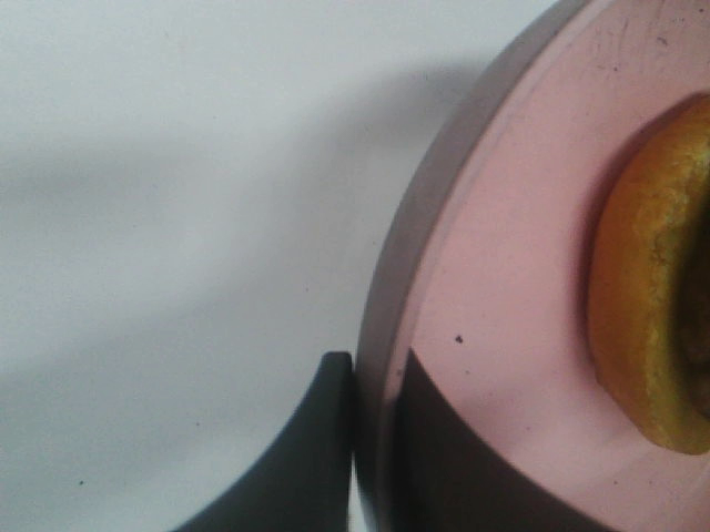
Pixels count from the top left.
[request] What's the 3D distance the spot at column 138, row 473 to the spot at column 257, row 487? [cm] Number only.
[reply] 15.9
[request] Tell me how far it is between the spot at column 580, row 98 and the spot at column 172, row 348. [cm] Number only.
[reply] 15.1
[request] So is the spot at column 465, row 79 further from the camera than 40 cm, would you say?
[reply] no
